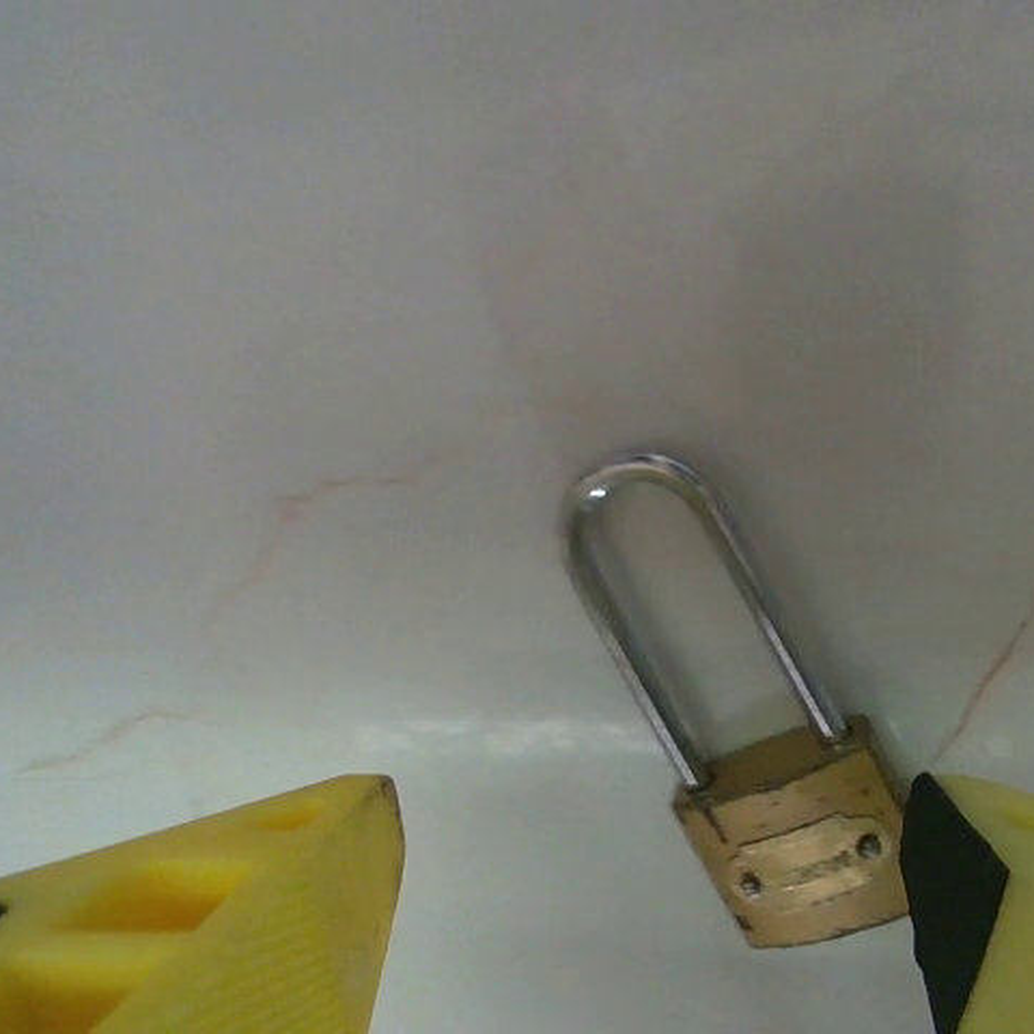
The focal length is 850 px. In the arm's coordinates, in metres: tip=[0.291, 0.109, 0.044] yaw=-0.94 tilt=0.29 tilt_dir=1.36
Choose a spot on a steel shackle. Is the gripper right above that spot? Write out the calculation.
Steel shackle: pixel (660, 582)
Going straight down, the gripper lands at: (697, 694)
Gap right in the image ≈ -0.005 m
Gap up in the image ≈ 0.016 m
Image right, in the arm's axes = (cos(yaw), sin(yaw)) = (cos(-0.94), sin(-0.94)) = (0.590, -0.808)
Image up, in the arm's axes = (-sin(yaw), cos(yaw)) = (0.808, 0.590)
Move = gap right × image right + gap up × image up = -0.005 × (0.590, -0.808) + 0.016 × (0.808, 0.590) = (0.010, 0.013) m
Goal = tip + move = (0.291, 0.109) + (0.010, 0.013) = (0.301, 0.122) m
Distance to move = √(0.010² + 0.013²) = 0.016 m
Lined up (within 0.02 m)? 0.016 < 0.02, so yes
